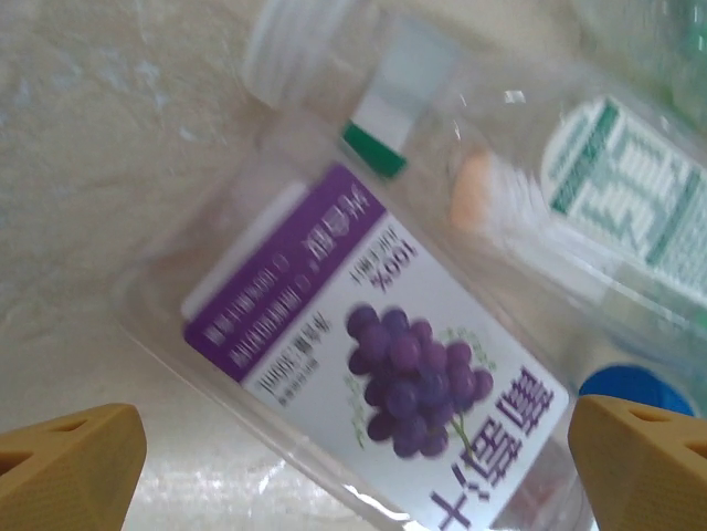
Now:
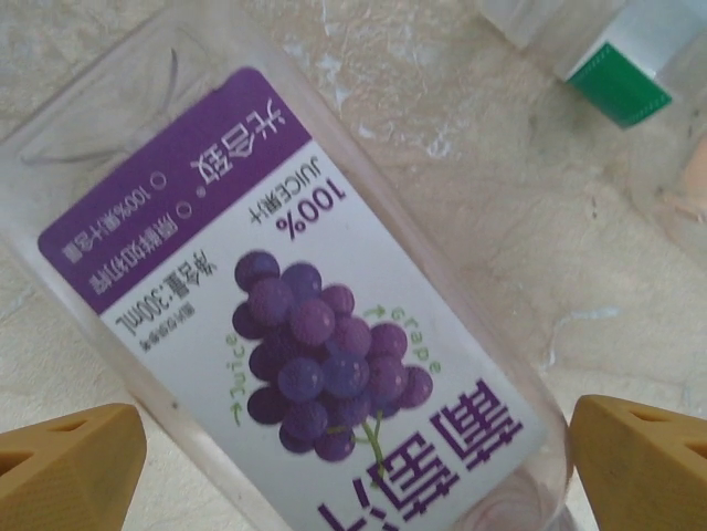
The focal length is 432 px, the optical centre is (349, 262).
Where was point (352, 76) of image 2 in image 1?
[172, 83]
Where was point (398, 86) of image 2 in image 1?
[217, 94]
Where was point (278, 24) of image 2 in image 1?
[92, 28]
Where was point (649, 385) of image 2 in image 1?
hidden
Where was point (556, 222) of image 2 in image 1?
hidden
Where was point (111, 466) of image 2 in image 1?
on the gripper
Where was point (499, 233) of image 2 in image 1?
hidden
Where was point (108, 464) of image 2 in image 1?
on the gripper
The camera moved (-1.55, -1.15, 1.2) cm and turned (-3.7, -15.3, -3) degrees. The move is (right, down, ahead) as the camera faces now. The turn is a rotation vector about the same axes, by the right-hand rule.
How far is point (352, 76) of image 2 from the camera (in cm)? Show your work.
Match in image 1: (172, 83)
Lens distortion: small
Without the rotation = (172, 83) rotated by (3.7, 15.3, 3) degrees = (303, 57)
Parallax in x = 303 - 352 = -49 px
Pixels from centre = 303 - 349 = -46 px
Depth = (focal length * move right - pixels from centre * move ahead) / parallax = (432 * (-1.55) - (-46) * 1.2) / (-49) = (-669.6 - (-55.2)) / (-49) = -614.4 / (-49) = 12.5 cm
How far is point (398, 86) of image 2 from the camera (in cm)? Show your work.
Match in image 1: (217, 94)
Lens distortion: small
Without the rotation = (217, 94) rotated by (3.7, 15.3, 3) degrees = (344, 65)
Parallax in x = 344 - 398 = -54 px
Pixels from centre = 344 - 349 = -5 px
Depth = (focal length * move right - pixels from centre * move ahead) / parallax = (432 * (-1.55) - (-5) * 1.2) / (-54) = (-669.6 - (-6)) / (-54) = -663.6 / (-54) = 12.3 cm
